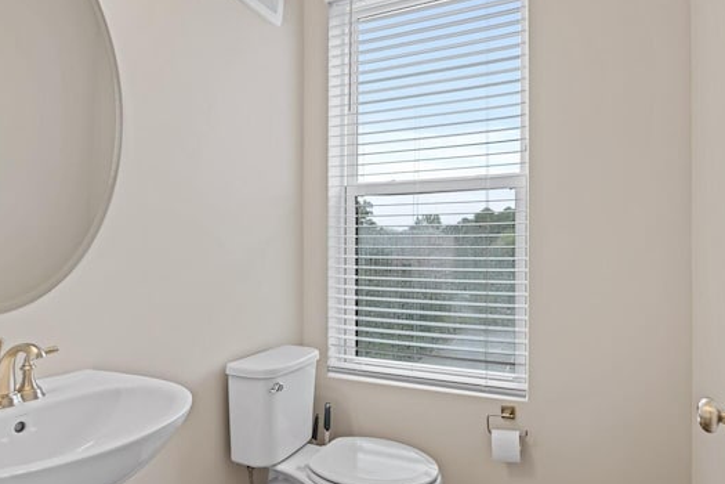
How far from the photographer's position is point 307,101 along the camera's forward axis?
2.17 metres

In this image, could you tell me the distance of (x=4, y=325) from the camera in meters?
1.09

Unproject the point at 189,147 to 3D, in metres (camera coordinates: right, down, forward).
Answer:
(-0.56, -0.30, 1.58)

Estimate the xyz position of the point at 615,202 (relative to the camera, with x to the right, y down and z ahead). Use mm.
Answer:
(853, -132, 1629)

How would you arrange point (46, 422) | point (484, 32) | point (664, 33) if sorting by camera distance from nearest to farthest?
point (46, 422) → point (664, 33) → point (484, 32)

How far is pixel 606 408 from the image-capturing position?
1626 mm

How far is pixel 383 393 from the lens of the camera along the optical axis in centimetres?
198

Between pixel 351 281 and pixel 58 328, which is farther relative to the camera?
pixel 351 281

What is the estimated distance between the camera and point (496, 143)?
1.87 metres

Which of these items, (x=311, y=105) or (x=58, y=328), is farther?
(x=311, y=105)

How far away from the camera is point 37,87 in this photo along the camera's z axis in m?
1.21

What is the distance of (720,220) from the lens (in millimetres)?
1194

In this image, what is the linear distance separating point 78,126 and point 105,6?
13.1 inches

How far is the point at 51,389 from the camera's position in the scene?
1087 mm

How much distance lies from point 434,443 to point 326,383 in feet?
1.70

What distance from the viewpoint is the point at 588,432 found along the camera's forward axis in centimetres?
165

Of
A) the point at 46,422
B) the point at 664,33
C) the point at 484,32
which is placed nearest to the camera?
the point at 46,422

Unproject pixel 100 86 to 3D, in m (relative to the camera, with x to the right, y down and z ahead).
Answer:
(-0.71, -0.42, 1.33)

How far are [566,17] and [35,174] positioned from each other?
1722 mm

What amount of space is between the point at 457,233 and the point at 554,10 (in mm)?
865

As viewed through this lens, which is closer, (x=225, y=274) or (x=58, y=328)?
(x=58, y=328)

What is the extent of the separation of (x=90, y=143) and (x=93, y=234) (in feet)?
0.80

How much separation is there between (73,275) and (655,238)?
172 centimetres
